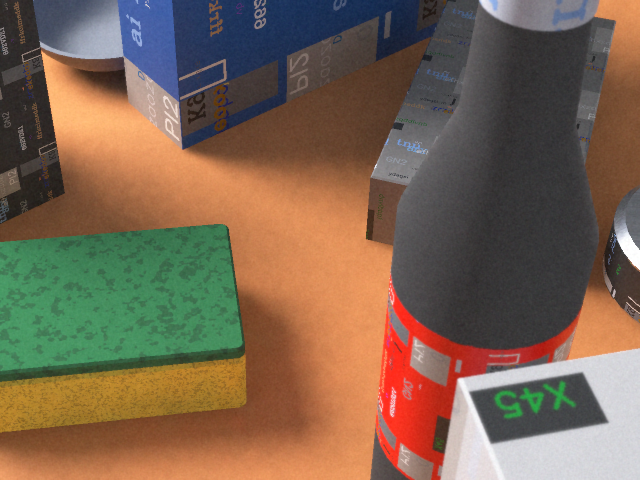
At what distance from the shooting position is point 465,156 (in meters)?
0.305

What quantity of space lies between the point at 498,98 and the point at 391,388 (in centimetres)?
11.9

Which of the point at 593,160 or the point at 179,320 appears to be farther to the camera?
the point at 593,160

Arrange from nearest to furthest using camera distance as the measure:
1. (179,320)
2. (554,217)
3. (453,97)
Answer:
(554,217) → (179,320) → (453,97)

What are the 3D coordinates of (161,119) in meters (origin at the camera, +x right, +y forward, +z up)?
(-0.081, 0.580, 0.062)

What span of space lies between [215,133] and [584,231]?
300 millimetres

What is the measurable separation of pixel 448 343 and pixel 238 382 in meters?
0.133

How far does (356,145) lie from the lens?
583mm

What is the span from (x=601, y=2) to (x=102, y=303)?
39.4 cm

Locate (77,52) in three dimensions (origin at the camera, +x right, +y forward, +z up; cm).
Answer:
(-13.5, 63.1, 10.4)

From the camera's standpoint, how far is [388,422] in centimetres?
38.2

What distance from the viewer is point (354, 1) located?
598mm

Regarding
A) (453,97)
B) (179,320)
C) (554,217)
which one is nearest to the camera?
(554,217)

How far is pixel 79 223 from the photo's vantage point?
534 millimetres

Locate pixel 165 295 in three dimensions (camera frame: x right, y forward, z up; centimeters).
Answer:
(-6.1, 45.1, -2.2)

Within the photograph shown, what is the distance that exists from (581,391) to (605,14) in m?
0.474

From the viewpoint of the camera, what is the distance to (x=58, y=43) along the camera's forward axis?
63.4cm

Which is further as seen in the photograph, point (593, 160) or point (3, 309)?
point (593, 160)

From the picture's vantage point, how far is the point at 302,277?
512 millimetres

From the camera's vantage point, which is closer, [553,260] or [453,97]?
[553,260]

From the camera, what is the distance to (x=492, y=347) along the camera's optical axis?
330 mm

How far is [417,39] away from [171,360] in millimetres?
296

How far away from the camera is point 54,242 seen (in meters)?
0.471
